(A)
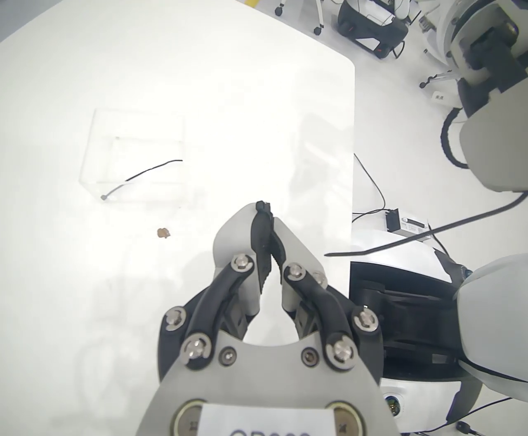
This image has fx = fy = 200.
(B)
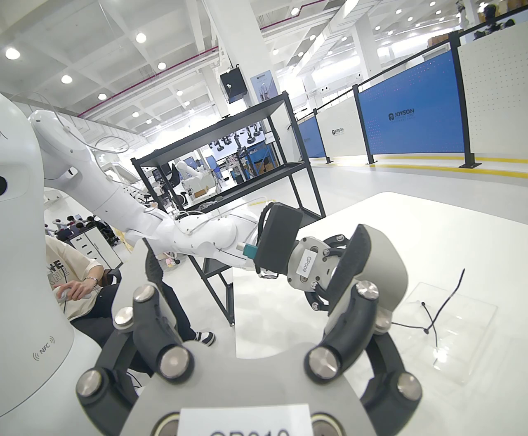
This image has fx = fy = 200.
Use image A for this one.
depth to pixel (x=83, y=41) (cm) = 26.6
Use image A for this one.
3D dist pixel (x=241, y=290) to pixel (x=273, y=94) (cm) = 37.1
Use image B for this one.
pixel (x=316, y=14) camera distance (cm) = 402.4
